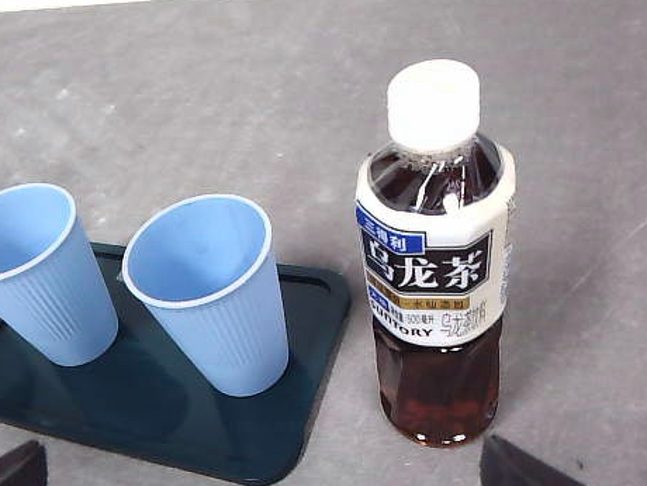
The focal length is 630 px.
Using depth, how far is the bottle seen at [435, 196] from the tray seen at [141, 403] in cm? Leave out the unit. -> 25.3
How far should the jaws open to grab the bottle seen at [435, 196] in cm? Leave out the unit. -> 5.6
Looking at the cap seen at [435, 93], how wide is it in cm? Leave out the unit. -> 3.0
